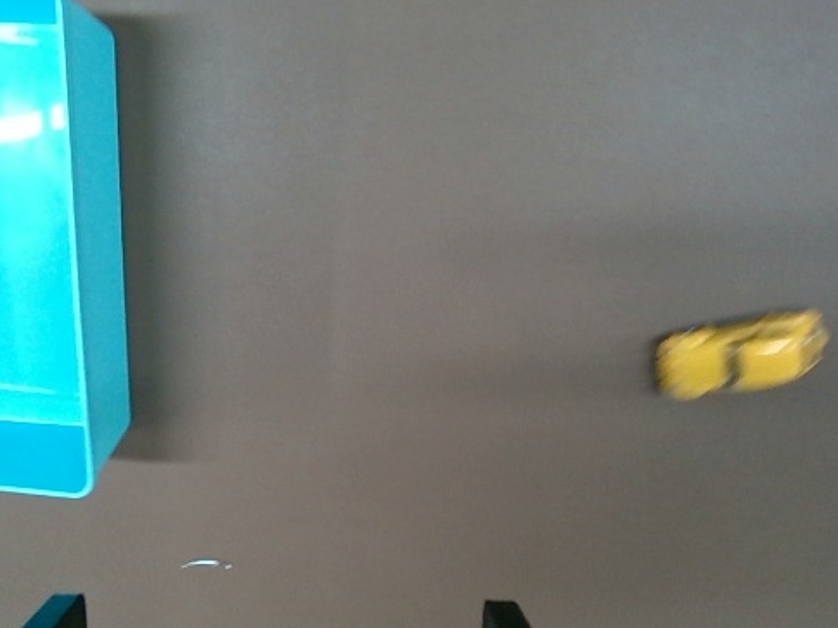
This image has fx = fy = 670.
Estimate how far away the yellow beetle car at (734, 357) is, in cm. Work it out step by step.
Actual span ≈ 12.2 cm
Edges: (656, 372), (827, 340)
Span in pixels = sqrt((827 - 656)^2 + (372 - 340)^2) = 174 px
Distance = focal length * actual span / span in pixels = 670 * 12.2 / 174 = 47.0 cm
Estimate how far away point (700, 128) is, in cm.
45.0
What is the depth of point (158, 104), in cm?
47.2
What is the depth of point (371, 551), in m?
0.571
